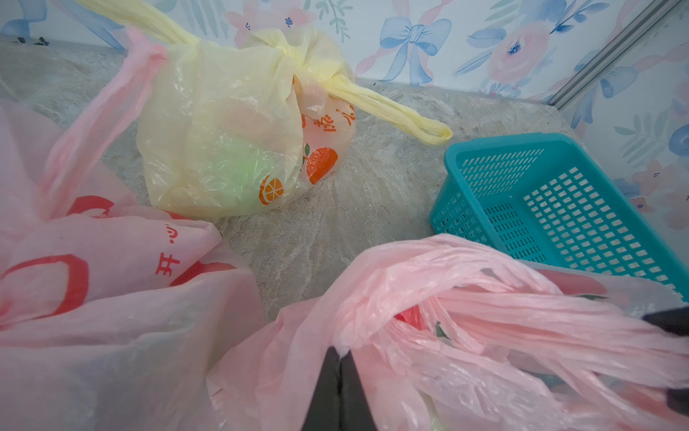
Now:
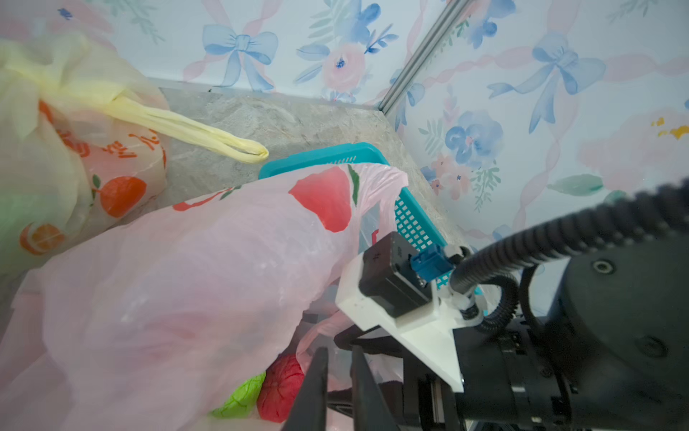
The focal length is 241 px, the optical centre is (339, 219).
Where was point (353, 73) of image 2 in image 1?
[528, 59]
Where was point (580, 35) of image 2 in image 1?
out of view
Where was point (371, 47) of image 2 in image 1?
[562, 25]
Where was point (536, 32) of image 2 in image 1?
out of view
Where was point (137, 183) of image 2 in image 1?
[333, 155]
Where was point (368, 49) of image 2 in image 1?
[558, 27]
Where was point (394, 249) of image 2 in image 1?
moved
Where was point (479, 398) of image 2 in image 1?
out of view
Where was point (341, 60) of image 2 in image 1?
[517, 45]
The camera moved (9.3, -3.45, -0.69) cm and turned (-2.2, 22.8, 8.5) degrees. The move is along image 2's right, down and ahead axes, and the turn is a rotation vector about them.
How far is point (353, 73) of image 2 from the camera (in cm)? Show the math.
Match in image 1: (528, 59)
Lens distortion: small, but non-square pixels can throw off triangulation
Depth ≈ 65.2 cm
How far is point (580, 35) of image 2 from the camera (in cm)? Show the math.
Match in image 1: out of view, so can't triangulate
Depth ≈ 48.8 cm
